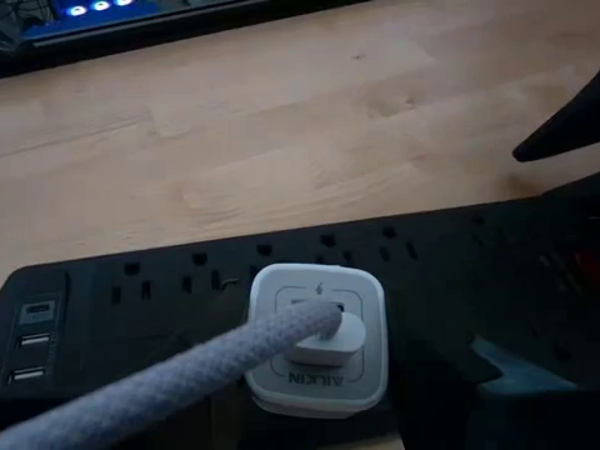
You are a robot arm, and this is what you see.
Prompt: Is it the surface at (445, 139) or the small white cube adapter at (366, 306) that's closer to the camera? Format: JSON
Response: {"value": "small white cube adapter at (366, 306)"}

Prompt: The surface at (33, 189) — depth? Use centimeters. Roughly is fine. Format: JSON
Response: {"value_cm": 24}

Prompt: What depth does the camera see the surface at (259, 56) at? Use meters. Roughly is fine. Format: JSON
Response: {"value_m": 0.35}

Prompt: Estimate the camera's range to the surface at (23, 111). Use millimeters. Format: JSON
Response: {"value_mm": 293}

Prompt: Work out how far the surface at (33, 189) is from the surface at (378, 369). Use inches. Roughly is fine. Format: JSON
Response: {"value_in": 10}

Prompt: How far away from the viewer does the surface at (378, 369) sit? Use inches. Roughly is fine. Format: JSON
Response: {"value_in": 3}

